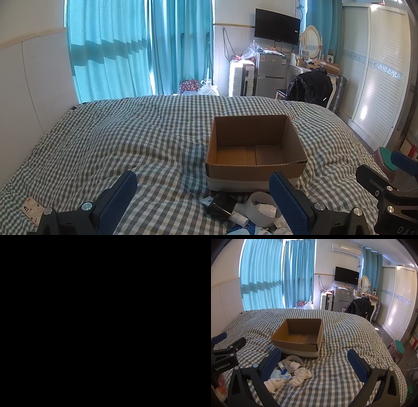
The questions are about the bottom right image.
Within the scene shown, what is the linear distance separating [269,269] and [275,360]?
1852 mm

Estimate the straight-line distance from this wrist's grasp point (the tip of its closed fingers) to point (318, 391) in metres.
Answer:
0.155

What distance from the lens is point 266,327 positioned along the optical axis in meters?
0.492

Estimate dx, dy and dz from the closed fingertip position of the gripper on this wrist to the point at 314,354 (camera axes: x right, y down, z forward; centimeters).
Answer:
(0.1, 8.5, 19.4)

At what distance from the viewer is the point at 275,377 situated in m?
0.221

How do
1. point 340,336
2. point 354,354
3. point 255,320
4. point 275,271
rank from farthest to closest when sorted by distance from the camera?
point 275,271 → point 255,320 → point 340,336 → point 354,354

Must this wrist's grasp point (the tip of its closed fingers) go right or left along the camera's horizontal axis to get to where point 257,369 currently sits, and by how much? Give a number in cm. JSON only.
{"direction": "left", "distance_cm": 5.5}

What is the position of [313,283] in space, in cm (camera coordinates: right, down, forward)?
(-3.2, -120.3, 203.5)

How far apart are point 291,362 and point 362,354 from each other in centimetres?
34.1

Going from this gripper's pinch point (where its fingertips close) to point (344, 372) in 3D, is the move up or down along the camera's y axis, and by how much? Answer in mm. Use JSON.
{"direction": "down", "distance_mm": 123}

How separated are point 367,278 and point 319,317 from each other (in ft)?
7.470

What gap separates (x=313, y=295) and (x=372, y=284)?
1.959 meters

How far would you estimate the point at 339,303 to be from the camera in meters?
1.883

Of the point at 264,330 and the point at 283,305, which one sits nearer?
the point at 264,330

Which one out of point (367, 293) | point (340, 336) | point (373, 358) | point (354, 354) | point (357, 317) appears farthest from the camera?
point (367, 293)

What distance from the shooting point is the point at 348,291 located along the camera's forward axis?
173.9 centimetres

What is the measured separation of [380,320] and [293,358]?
9.090 ft

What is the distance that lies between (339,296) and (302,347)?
5.981 ft

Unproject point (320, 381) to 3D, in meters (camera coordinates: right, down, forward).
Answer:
(0.020, 0.176, 0.210)

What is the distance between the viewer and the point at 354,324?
1.691 ft

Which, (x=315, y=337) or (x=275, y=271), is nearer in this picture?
(x=315, y=337)

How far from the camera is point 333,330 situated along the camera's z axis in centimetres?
53.2

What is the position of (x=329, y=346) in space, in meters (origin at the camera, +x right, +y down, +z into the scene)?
(0.078, 0.111, 0.409)

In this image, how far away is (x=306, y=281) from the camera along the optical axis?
2.069 metres

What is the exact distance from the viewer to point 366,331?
0.453m

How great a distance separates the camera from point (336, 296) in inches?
71.12

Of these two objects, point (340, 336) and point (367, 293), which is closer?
point (340, 336)
